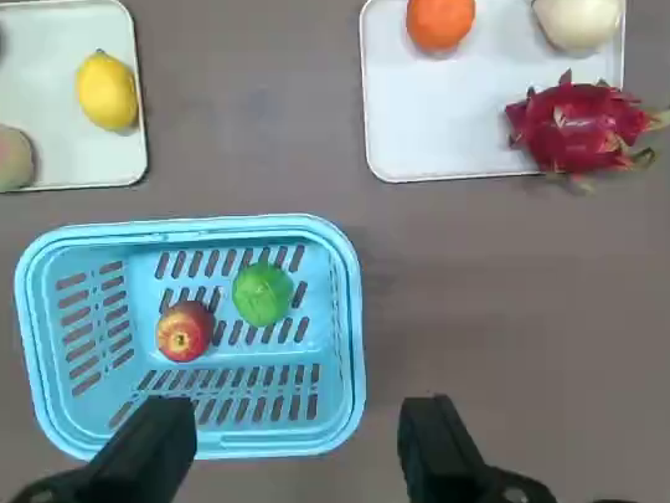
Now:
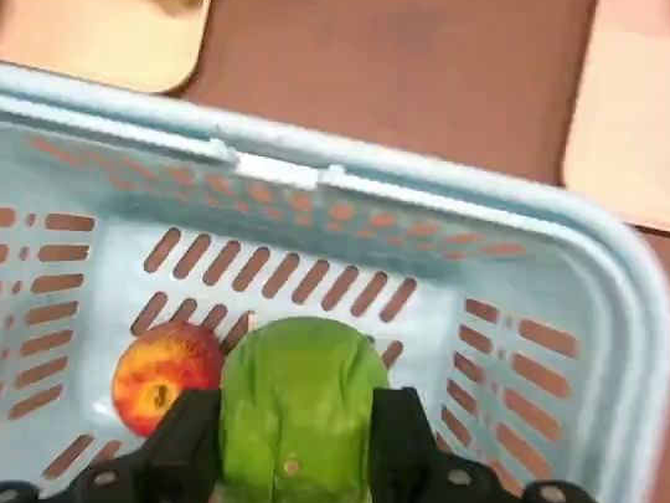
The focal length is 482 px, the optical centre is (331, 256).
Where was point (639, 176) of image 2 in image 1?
[416, 149]
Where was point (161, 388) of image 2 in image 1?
[180, 336]
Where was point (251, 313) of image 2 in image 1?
[219, 287]
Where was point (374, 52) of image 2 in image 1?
[241, 122]
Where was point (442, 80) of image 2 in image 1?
[285, 126]
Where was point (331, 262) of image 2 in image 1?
[254, 248]
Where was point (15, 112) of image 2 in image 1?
[72, 244]
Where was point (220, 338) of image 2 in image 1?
[206, 304]
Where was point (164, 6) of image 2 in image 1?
[119, 132]
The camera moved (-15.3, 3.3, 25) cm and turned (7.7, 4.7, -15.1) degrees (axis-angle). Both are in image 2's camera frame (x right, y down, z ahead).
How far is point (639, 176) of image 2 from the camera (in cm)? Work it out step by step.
Match in image 1: (416, 149)
Lens distortion: small
With the camera's turn undone = (416, 149) rotated by (-7.7, -4.7, 15.1) degrees = (391, 235)
Parallax in x = 391 - 639 = -248 px
Pixels from centre = 391 - 331 = 60 px
Depth = (focal length * move right - pixels from centre * move ahead) / parallax = (482 * (-15.3) - 60 * 25) / (-248) = (-7374.6 - 1500) / (-248) = -8874.6 / (-248) = 35.8 cm
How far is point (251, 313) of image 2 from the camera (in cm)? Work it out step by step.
Match in image 1: (219, 287)
Lens distortion: small
With the camera's turn undone = (219, 287) rotated by (-7.7, -4.7, 15.1) degrees = (162, 317)
Parallax in x = 162 - 251 = -89 px
Pixels from centre = 162 - 331 = -169 px
Depth = (focal length * move right - pixels from centre * move ahead) / parallax = (482 * (-15.3) - (-169) * 25) / (-89) = (-7374.6 - (-4225)) / (-89) = -3149.6 / (-89) = 35.4 cm
